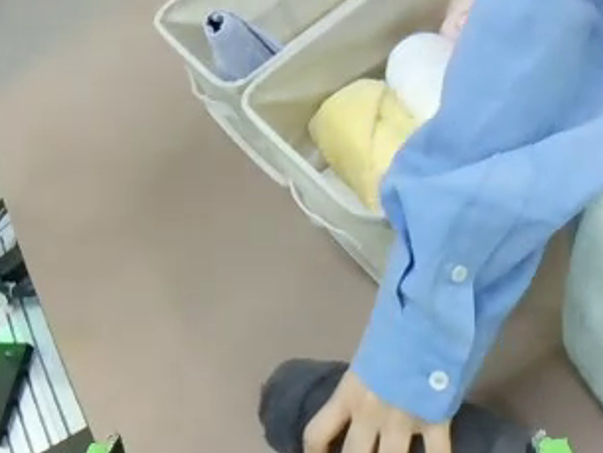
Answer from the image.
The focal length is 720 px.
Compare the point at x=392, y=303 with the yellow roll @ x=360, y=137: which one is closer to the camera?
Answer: the point at x=392, y=303
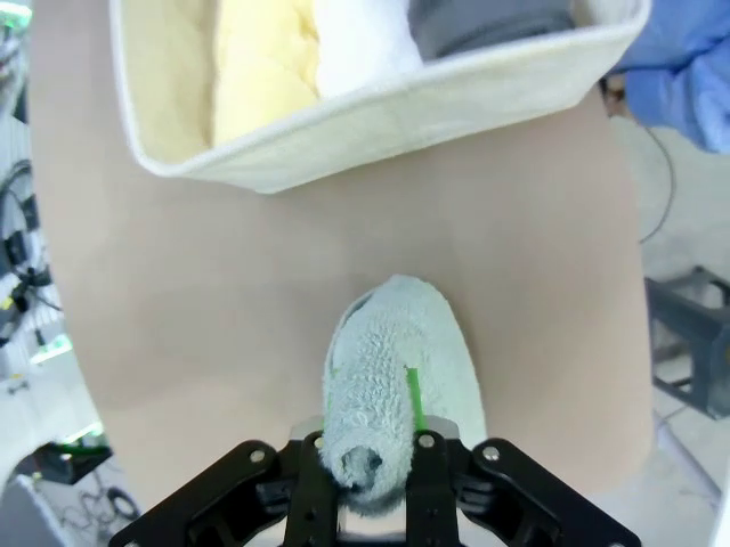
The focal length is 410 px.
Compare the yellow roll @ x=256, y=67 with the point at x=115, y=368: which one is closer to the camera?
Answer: the yellow roll @ x=256, y=67
